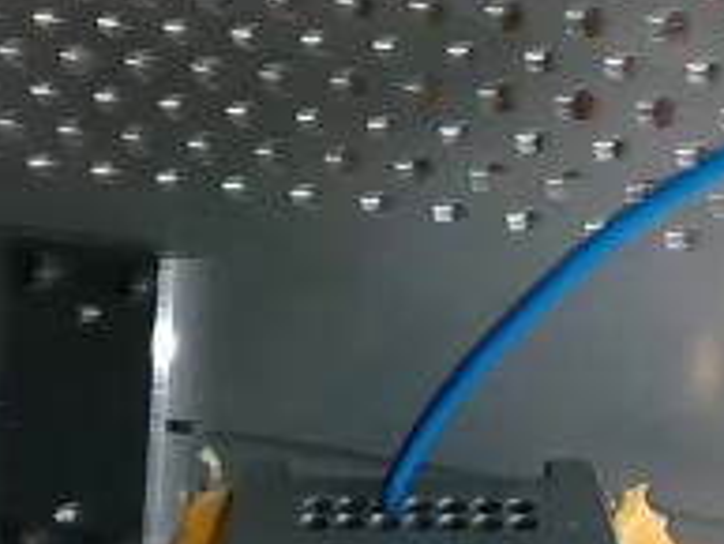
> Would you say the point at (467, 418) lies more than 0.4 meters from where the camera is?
no
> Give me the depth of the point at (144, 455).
32.3 centimeters
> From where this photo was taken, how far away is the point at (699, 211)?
27.8 centimeters
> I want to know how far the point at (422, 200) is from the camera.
29.9 centimeters
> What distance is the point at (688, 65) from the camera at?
27.8 centimeters
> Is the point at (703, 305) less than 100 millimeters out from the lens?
no
